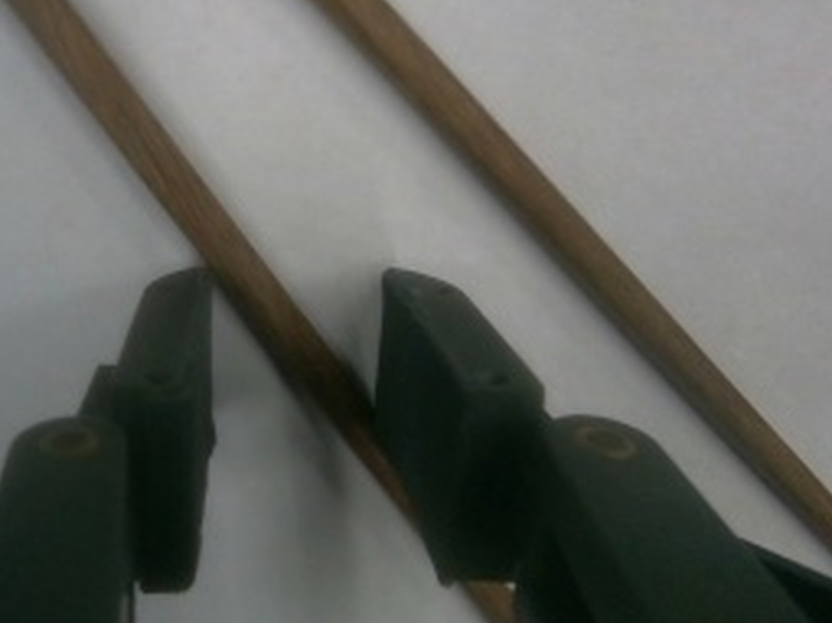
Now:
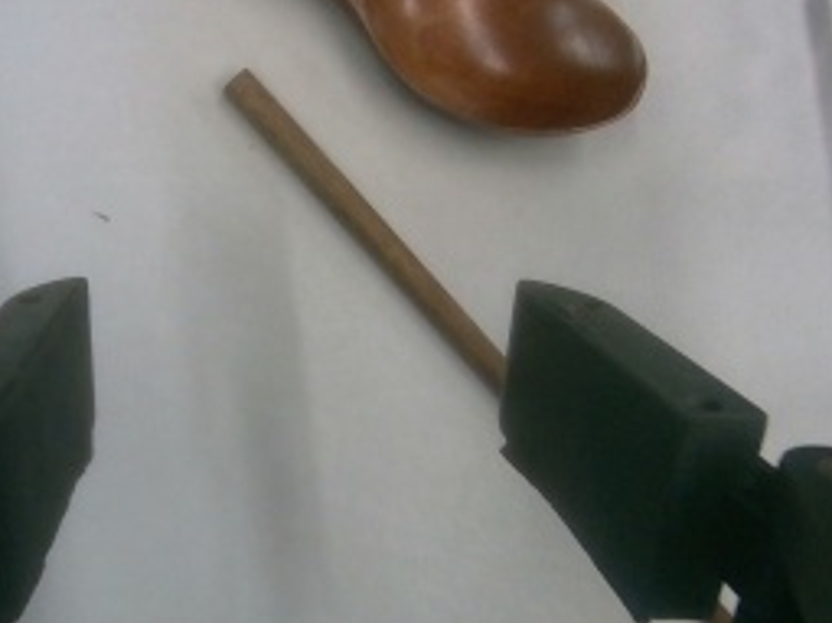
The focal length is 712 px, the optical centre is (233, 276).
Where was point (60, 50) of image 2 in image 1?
out of view
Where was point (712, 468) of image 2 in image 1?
on the gripper
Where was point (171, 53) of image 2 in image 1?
out of view
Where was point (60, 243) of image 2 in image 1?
out of view
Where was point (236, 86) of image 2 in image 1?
out of view
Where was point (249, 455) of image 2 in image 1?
[136, 259]
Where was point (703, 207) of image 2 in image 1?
out of view
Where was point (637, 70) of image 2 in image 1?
out of view
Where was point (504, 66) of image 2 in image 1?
out of view
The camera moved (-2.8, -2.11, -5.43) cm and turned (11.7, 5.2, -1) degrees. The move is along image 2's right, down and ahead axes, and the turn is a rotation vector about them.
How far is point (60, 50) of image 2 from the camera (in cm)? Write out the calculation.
Match in image 1: out of view, so can't triangulate
Depth ≈ 15.6 cm
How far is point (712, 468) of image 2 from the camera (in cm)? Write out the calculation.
Match in image 1: it moves with the camera, so can't triangulate
Depth ≈ 6.7 cm
